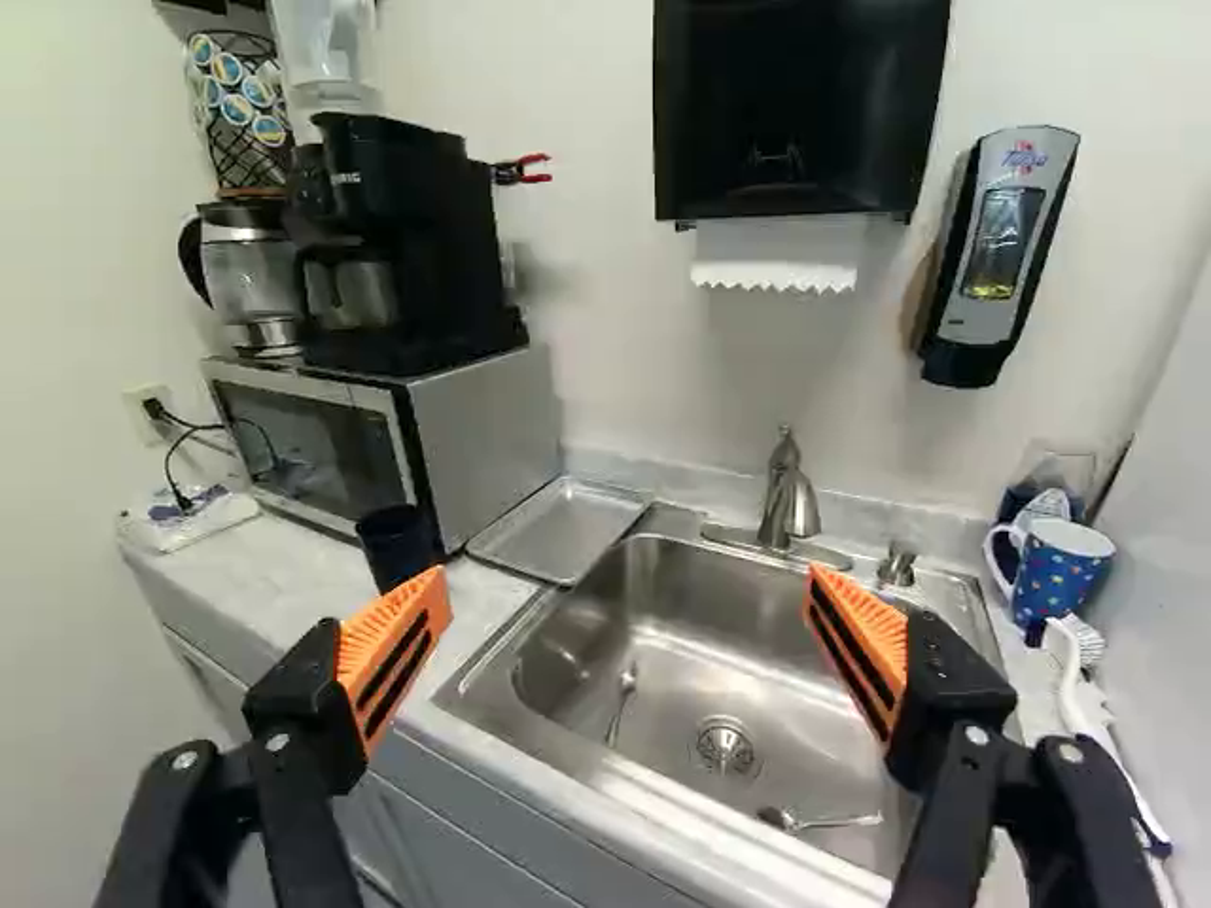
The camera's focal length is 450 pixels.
The z-distance from the camera to the spoon at <629, 680> is 79.8 centimeters.
Seen from the camera, the black coffee maker lies at a depth of 59.4 centimeters.
The black coffee maker measures 29.9 centimeters across.
Between the shallow metal tray and the faucet at <797, 490>, the greater distance from the camera belongs to the shallow metal tray.
